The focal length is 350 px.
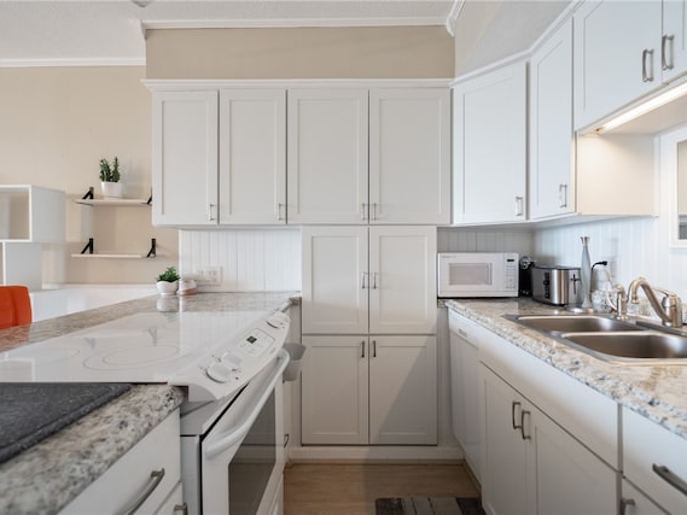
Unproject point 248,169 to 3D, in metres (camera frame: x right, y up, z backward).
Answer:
(-0.59, 0.54, -2.15)

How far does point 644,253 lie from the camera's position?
1513 mm

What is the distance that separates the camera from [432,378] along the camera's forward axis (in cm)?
210

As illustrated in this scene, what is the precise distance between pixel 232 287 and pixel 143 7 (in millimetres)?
1793

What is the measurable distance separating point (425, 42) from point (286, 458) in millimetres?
2683

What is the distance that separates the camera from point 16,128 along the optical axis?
2.72m

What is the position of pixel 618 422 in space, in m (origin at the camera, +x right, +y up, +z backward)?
(0.63, -0.38, -0.78)

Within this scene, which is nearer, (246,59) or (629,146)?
(629,146)

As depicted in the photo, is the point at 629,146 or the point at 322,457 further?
the point at 322,457

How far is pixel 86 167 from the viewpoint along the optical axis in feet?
8.83

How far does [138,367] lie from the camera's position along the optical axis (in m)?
0.81

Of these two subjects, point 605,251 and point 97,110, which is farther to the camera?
point 97,110

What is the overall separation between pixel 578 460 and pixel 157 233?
280 cm

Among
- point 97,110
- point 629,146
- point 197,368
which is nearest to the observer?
point 197,368

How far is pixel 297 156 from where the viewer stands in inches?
83.7

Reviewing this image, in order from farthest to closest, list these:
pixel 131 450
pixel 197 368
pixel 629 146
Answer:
1. pixel 629 146
2. pixel 197 368
3. pixel 131 450

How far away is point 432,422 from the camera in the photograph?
2101 mm

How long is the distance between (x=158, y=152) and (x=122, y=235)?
90 centimetres

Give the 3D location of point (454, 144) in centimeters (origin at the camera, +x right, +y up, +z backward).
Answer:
(68, 69, -209)

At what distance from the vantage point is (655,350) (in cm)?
121

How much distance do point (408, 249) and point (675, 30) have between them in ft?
4.62

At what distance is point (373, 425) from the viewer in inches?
82.8

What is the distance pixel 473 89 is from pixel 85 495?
2.30m
